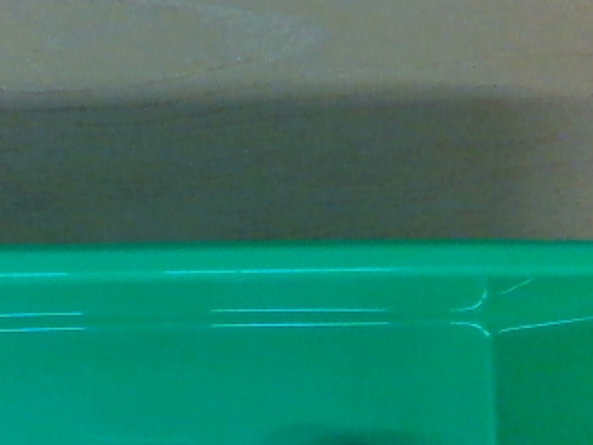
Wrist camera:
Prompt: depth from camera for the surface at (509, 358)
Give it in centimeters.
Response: 50.3

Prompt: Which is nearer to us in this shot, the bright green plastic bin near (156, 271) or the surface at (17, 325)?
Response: bright green plastic bin near (156, 271)

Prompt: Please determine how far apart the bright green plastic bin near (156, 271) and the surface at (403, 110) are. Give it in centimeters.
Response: 18.9

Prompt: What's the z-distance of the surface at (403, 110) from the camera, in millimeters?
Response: 520

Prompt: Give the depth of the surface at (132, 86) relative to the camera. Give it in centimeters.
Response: 50.3

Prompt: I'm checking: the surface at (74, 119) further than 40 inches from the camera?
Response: No

